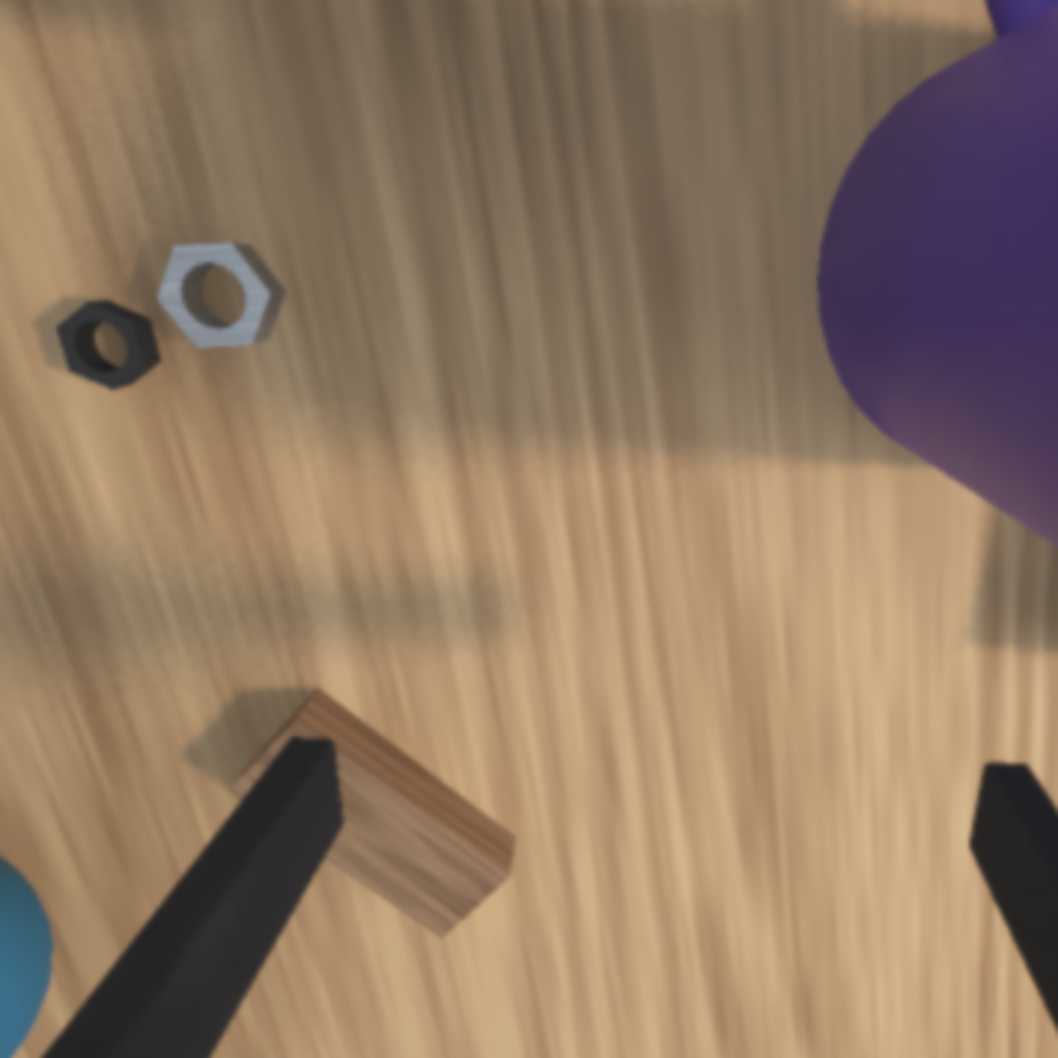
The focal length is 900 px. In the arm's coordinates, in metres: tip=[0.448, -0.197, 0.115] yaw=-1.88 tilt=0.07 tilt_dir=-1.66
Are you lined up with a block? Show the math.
Block: at (397, 821)
Going straight down, the gripper lands at: (640, 609)
Gap right in the picture ≈ -0.048 m
Gap up in the picture ≈ -0.041 m
Picture right, in the arm's axes = (cos(yaw), sin(yaw)) = (cos(-1.88), sin(-1.88)) = (-0.304, -0.953)
Picture up, in the arm's axes = (-sin(yaw), cos(yaw)) = (0.953, -0.304)
Move = gap right · picture right + gap up · picture up = -0.048 · (-0.304, -0.953) + (-0.041) · (0.953, -0.304) = (-0.024, 0.058) m
Target = tip + move = (0.448, -0.197) + (-0.024, 0.058) = (0.424, -0.139) m
Distance to move = √((-0.024)² + 0.058²) = 0.063 m
Lined up (within 0.02 m)? 0.063 ≥ 0.02, so no
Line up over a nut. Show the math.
Nut: at (192, 299)
Going straight down, the gripper lands at: (640, 609)
Gap right in the picture ≈ -0.078 m
Gap up in the picture ≈ 0.057 m
Picture right, in the arm's axes = (cos(yaw), sin(yaw)) = (cos(-1.88), sin(-1.88)) = (-0.304, -0.953)
Picture up, in the arm's axes = (-sin(yaw), cos(yaw)) = (0.953, -0.304)
Move = gap right · picture right + gap up · picture up = -0.078 · (-0.304, -0.953) + 0.057 · (0.953, -0.304) = (0.078, 0.057) m
Target = tip + move = (0.448, -0.197) + (0.078, 0.057) = (0.526, -0.140) m
Distance to move = √(0.078² + 0.057²) = 0.097 m
Lined up before moving (within 0.02 m)? 0.097 ≥ 0.02, so no
